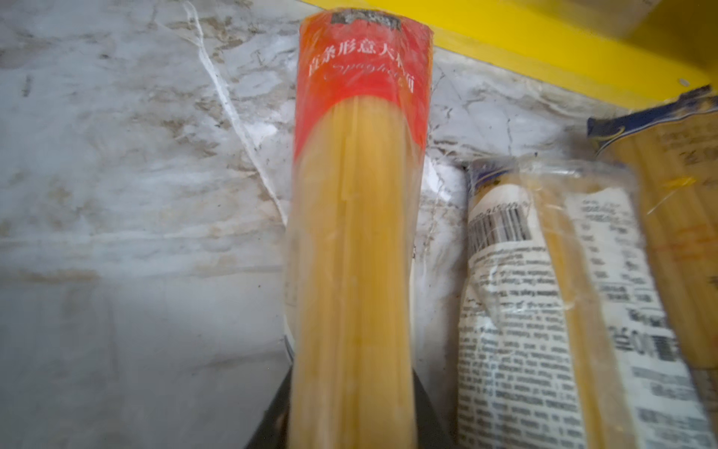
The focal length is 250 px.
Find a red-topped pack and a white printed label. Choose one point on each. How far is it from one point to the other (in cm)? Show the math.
Red-topped pack: at (365, 52), depth ≈ 9.9 cm
White printed label: at (519, 406), depth ≈ 8.5 cm
Offset across the image ≈ 13.2 cm
Depth offset = 9.9 − 8.5 = 1.4 cm
Straight-line distance = √(offset across the image² + depth offset²) = √(13.2² + 1.4²) = 13.3 cm
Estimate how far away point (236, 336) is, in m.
0.11
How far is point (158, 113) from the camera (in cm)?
14.9
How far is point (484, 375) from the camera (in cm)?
9.4
